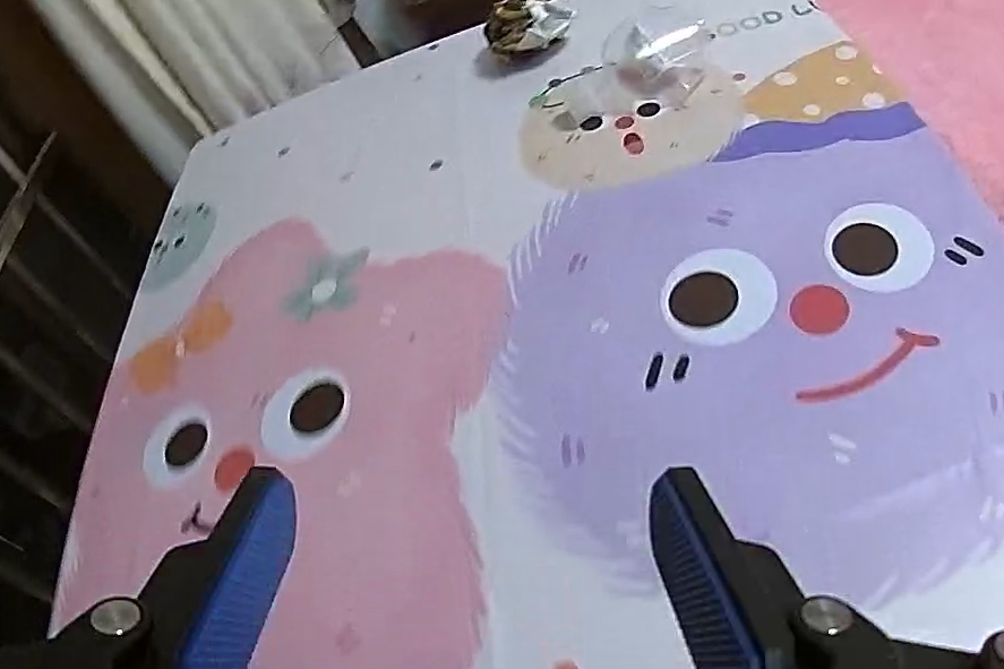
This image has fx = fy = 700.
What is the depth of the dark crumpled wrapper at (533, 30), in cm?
63.9
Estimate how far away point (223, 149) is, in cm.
77.0
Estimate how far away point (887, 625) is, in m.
0.239
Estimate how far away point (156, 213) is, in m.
1.037
